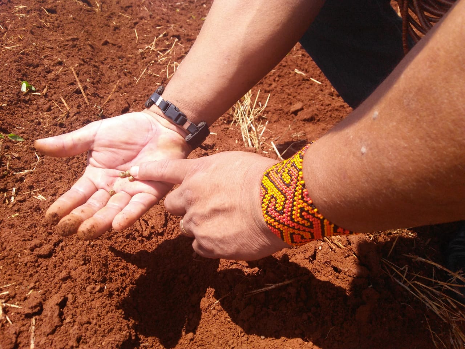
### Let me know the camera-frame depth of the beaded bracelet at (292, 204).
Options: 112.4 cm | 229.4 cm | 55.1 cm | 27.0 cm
27.0 cm

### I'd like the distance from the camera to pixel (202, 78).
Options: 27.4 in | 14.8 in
14.8 in

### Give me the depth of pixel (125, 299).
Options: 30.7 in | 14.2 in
14.2 in

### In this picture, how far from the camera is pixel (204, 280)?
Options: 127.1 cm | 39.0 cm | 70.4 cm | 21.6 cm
39.0 cm

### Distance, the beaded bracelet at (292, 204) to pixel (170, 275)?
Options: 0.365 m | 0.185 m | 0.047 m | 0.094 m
0.185 m

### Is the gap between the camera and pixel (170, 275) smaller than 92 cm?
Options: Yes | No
Yes

